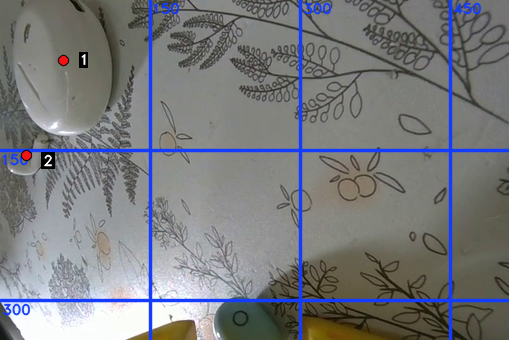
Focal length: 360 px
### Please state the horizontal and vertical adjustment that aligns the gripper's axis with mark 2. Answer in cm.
left: 11.3, up: 1.6

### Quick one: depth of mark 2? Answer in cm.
18.2

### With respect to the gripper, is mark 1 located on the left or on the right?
left

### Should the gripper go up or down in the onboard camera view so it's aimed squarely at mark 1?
up

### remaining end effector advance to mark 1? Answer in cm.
5.5

